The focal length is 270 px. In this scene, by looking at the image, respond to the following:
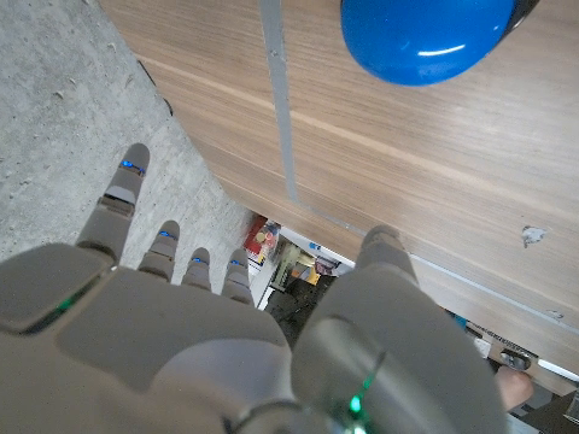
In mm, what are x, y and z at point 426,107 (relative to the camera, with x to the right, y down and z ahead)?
(100, -75, 221)

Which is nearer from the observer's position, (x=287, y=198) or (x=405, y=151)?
(x=405, y=151)

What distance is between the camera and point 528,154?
0.221 meters

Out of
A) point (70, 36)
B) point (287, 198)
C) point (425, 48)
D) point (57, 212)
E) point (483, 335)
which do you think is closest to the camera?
point (425, 48)

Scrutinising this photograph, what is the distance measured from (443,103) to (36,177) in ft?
1.344

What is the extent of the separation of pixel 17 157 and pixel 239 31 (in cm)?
26.5

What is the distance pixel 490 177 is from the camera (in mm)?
257

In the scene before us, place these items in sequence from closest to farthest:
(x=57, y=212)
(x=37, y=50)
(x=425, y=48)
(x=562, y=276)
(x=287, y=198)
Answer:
1. (x=425, y=48)
2. (x=37, y=50)
3. (x=57, y=212)
4. (x=562, y=276)
5. (x=287, y=198)

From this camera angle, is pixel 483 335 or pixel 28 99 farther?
pixel 483 335

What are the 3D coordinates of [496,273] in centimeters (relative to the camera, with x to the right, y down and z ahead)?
(27.5, 7.1, 41.2)

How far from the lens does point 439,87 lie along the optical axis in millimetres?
202

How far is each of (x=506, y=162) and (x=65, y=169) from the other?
0.454 metres

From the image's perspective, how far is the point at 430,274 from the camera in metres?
0.547

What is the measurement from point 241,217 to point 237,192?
0.324 metres

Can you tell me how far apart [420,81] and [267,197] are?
1.536 feet

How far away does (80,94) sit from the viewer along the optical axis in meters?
0.288

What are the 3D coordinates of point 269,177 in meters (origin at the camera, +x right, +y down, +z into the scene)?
(-0.040, -0.066, 0.493)

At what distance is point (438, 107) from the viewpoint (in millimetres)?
217

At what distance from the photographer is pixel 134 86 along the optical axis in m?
0.355

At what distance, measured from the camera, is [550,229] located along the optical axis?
284mm

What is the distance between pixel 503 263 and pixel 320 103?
0.995 feet

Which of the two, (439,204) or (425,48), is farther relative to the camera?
(439,204)

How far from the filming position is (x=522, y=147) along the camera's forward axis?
0.714ft
